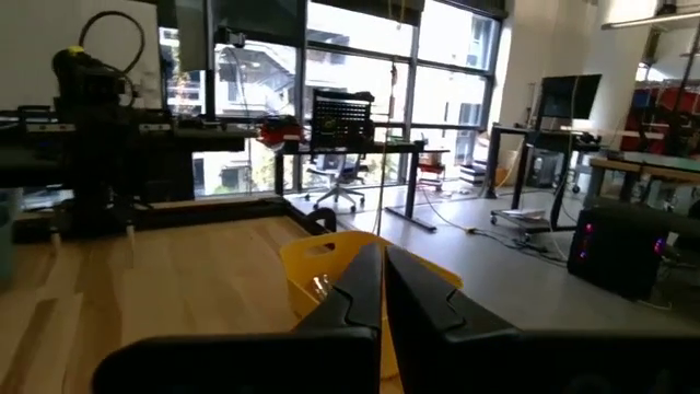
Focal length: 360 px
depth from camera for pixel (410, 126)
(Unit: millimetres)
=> The distance from the camera to pixel (410, 126) is 4691 millimetres.
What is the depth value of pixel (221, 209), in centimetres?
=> The distance from the camera to pixel (221, 209) is 77.9 centimetres.
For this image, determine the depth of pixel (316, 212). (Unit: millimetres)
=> Pixel (316, 212) sits 742 millimetres from the camera.
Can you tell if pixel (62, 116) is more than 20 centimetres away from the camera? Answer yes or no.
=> Yes
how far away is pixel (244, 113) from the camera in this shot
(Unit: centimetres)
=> Seen from the camera, pixel (244, 113) lies at a depth of 359.5 centimetres.
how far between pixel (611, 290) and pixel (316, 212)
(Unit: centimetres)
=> Measured point to point, pixel (611, 290) and pixel (316, 212) are 247.2 centimetres apart.
